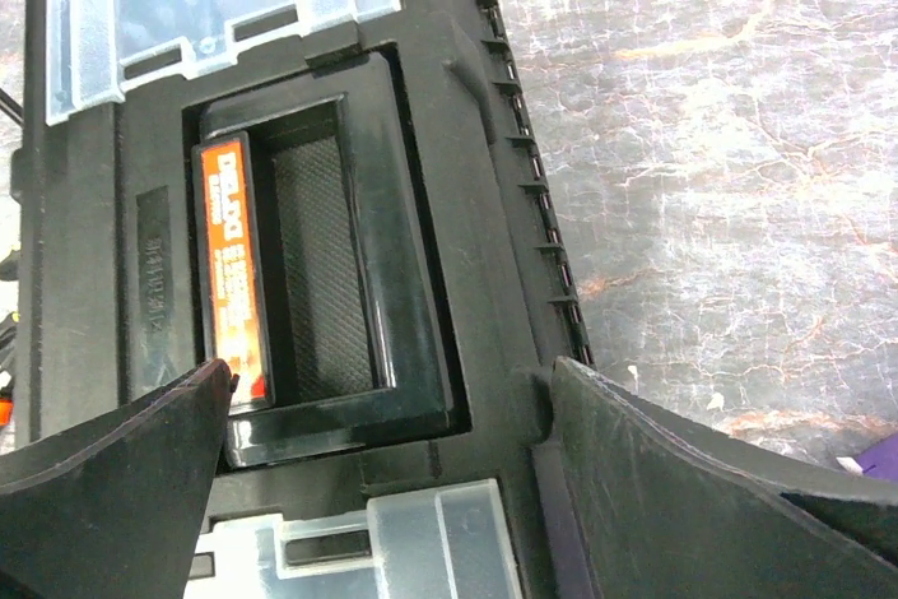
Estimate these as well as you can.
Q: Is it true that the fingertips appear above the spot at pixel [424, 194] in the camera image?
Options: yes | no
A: no
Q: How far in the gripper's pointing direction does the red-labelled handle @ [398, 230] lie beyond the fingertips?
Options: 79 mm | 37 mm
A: 37 mm
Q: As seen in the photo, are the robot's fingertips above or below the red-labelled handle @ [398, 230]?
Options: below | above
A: below
